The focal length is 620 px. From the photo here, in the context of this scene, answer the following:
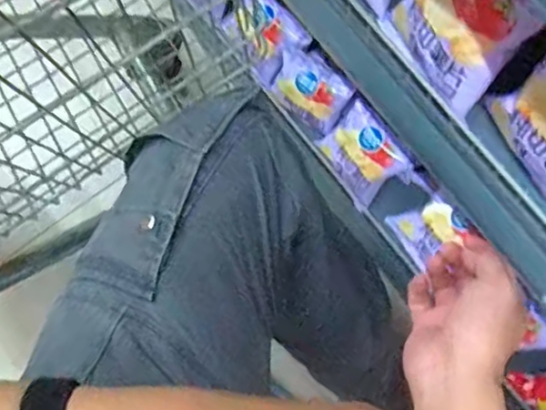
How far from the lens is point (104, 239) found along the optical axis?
1.619ft

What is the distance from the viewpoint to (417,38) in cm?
53.9

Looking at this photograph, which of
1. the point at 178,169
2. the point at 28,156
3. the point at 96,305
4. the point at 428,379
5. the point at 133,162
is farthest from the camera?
the point at 28,156

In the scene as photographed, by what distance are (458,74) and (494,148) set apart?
0.084 m

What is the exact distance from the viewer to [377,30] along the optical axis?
0.590m

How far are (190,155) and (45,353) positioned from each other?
18.8 centimetres

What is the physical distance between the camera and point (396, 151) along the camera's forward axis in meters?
0.805

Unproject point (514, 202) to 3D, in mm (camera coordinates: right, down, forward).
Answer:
(219, -2, 554)

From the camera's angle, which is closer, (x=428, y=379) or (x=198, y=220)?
(x=428, y=379)

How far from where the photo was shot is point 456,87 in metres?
0.525

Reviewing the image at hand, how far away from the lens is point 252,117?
55.8 centimetres

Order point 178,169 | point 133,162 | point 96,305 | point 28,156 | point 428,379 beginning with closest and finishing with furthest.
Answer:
point 428,379
point 96,305
point 178,169
point 133,162
point 28,156

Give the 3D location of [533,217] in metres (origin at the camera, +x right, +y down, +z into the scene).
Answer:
(0.232, 0.011, 0.543)

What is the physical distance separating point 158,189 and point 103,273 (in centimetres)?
8.2

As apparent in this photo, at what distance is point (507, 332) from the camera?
384 millimetres

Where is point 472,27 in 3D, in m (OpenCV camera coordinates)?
(0.155, -0.138, 0.477)

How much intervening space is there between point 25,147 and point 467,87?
43.7 cm

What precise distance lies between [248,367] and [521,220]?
0.278 m

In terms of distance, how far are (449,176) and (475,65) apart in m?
0.146

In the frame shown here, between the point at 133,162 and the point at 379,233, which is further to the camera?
the point at 379,233

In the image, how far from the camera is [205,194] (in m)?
0.512

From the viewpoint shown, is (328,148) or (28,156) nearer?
(28,156)

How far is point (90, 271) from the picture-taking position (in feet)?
1.573
